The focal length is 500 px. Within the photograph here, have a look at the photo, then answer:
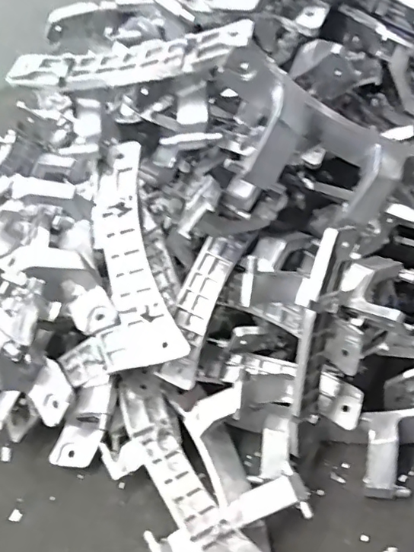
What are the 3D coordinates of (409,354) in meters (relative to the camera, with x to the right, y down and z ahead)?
(0.147, 0.057, 0.345)

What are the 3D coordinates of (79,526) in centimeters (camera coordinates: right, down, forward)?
(-9.0, 17.7, 33.6)

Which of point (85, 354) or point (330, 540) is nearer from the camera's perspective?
point (330, 540)

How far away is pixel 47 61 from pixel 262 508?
0.311 meters

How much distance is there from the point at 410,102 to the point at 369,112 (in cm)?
3.1

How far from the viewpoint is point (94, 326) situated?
0.349 metres

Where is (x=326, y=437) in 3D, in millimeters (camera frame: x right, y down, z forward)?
(90, 121, 350)

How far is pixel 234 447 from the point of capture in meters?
0.346

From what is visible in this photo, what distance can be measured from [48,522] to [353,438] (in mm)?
227

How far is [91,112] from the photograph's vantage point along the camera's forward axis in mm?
358

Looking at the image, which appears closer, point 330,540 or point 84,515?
point 330,540

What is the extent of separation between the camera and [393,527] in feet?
0.983

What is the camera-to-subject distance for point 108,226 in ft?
1.122

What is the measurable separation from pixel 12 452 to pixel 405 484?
296 mm

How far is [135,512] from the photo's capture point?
33.6 centimetres

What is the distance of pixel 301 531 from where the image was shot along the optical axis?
0.307 meters

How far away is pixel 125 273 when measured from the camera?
328 mm

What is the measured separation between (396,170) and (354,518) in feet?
0.749

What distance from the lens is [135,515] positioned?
33.5cm

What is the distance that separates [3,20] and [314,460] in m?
0.968
